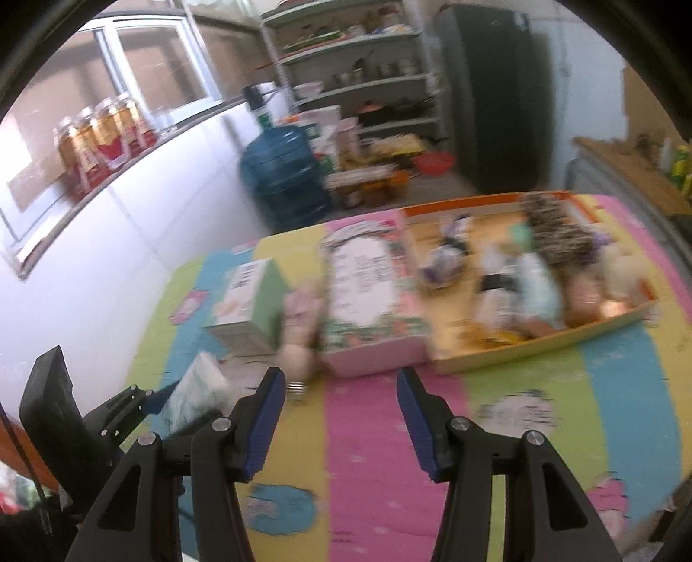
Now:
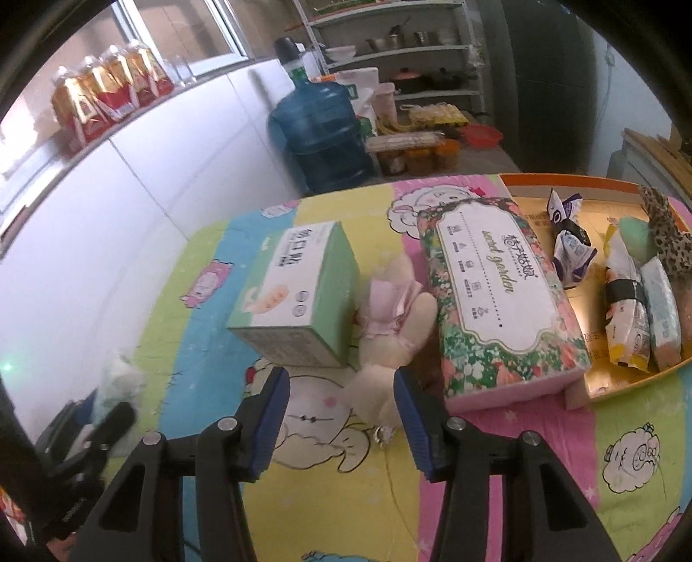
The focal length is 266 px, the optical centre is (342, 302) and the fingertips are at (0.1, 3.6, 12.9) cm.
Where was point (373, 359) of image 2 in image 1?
[287, 340]
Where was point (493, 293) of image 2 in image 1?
[354, 294]
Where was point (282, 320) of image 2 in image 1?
[234, 319]
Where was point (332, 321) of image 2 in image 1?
[267, 319]
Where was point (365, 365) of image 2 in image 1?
[283, 345]
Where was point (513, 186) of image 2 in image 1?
[416, 215]
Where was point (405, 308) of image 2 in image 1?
[304, 308]
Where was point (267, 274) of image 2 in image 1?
[226, 293]
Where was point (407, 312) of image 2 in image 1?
[307, 310]
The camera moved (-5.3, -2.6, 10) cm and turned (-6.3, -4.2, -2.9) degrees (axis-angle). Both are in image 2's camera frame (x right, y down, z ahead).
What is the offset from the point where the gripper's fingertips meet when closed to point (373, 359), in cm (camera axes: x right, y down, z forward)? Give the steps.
Match in image 1: (287, 340)
Lens distortion: small
Corrected for the turn = (287, 340) rotated by (6.3, 4.2, 2.9) degrees = (306, 308)
Disparity in x = 306 - 373 = -67 px
Pixels from centre = 306 - 342 = -36 px
Depth = (focal length * move right - pixels from centre * move ahead) / disparity = (266 * (-5.3) - (-36) * 10) / (-67) = (-1409.8 - (-360)) / (-67) = -1049.8 / (-67) = 15.7 cm
Right of the camera = (x - centre x) * depth / focal length = (373 - 342) * 15.7 / 266 = 1.8 cm
Down from the camera = (y - centre y) * depth / focal length = (359 - 302) * 15.7 / 266 = 3.4 cm
Offset = (right, down, depth) - fingertips = (1.8, 3.4, 15.7) - (0.1, 3.6, 12.9) = (1.7, -0.2, 2.8) cm
Is that point where the fingertips would close? no
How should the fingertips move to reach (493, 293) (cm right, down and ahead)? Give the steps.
Match in image 1: (354, 294)
Lens distortion: too large to triangulate
Depth by eye: about 12.5 cm
Right of the camera: about 8.0 cm
Down from the camera: about -0.5 cm
Offset = (right, down, depth) - fingertips = (8.0, -0.5, 12.5) - (0.1, 3.6, 12.9) = (7.9, -4.1, -0.4) cm
Is that point where the fingertips would close? no
